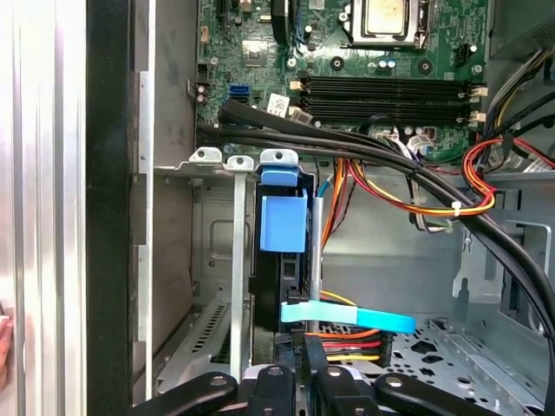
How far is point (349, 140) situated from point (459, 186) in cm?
13.2

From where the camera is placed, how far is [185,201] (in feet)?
0.944

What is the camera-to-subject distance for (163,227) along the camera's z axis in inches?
9.25

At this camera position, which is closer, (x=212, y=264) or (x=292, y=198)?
(x=292, y=198)

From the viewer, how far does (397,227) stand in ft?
1.044

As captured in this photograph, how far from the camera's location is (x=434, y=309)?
0.320 metres

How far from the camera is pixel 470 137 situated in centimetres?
29.2

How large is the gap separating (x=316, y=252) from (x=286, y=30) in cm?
17.4

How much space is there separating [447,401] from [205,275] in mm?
250

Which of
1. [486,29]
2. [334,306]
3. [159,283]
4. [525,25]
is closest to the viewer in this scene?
[334,306]

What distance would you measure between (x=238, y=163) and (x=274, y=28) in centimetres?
14.4

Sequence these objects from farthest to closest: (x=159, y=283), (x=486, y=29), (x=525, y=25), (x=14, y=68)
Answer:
(x=14, y=68), (x=486, y=29), (x=525, y=25), (x=159, y=283)

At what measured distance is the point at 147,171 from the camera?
15.1 cm

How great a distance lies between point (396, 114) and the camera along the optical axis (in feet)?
0.942

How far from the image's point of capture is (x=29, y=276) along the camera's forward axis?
1.076 feet

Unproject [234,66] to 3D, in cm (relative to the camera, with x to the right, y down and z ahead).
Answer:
(-3.7, -12.6, 29.5)

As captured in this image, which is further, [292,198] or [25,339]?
[25,339]

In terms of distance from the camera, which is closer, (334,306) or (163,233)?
(334,306)

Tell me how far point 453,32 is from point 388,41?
58 millimetres

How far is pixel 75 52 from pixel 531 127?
417mm

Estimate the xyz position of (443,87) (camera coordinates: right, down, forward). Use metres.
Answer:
(0.140, -0.105, 0.286)

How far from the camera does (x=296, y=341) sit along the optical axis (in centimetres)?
16.7

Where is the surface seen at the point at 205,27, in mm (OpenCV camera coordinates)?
(-61, -158, 292)
